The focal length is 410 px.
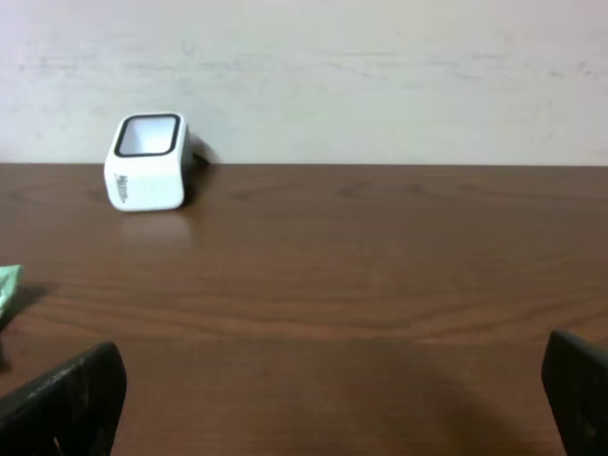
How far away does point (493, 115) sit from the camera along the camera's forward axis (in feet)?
1.817

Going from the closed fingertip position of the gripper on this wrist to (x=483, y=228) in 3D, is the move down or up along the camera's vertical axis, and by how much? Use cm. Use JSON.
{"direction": "up", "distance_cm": 3.4}

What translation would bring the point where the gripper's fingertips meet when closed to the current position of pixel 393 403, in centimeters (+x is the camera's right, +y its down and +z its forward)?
(5.5, 8.2, 17.6)

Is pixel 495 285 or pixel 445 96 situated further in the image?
pixel 445 96

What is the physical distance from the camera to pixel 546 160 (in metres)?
0.579

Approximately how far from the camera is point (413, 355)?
11.95 inches

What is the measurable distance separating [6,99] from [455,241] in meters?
0.640

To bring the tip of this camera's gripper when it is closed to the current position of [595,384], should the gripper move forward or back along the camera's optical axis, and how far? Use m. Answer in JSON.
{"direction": "back", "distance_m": 0.021}

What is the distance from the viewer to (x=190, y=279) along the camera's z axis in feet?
1.292

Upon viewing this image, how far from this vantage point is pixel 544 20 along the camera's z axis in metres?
0.489

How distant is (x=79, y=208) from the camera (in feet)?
1.733

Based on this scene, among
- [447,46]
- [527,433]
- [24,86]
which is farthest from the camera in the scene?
[24,86]

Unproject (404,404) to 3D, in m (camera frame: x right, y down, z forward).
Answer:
(0.067, 0.117, 0.269)

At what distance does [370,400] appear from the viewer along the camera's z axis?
10.72 inches

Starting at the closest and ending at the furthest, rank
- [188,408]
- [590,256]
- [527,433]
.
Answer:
[527,433]
[188,408]
[590,256]

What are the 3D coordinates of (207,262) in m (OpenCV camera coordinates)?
(-0.096, 0.035, 0.417)

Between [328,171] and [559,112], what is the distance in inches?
12.94

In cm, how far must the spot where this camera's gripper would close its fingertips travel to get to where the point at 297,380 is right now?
20.8

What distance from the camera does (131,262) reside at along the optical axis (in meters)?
0.423

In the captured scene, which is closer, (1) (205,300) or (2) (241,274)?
(1) (205,300)

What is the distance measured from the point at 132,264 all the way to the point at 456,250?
329 mm

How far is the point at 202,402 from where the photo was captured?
0.280 m

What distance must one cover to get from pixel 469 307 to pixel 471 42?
355mm

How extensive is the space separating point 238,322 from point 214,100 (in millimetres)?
354

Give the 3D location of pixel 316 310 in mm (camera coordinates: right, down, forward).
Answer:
(11, 70, 349)

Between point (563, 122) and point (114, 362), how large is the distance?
24.99 inches

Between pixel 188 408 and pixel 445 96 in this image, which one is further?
pixel 445 96
